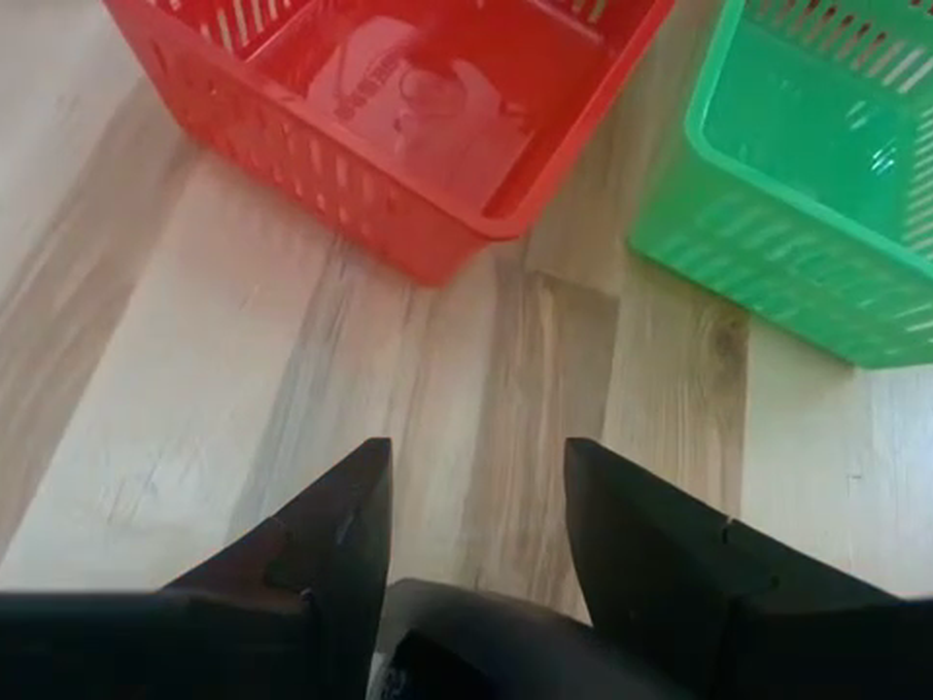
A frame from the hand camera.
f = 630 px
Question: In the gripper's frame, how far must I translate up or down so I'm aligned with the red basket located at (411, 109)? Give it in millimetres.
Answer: 60 millimetres up.

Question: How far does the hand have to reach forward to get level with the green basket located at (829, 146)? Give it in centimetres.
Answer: About 13.9 centimetres.

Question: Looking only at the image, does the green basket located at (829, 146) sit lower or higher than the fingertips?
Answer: Higher.

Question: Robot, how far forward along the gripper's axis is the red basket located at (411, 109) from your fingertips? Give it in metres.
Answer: About 0.110 metres.

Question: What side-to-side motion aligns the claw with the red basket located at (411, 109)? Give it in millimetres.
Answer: 16 millimetres to the left.

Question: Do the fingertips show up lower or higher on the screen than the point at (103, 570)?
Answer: Higher.

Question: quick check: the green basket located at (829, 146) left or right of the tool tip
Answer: Right.

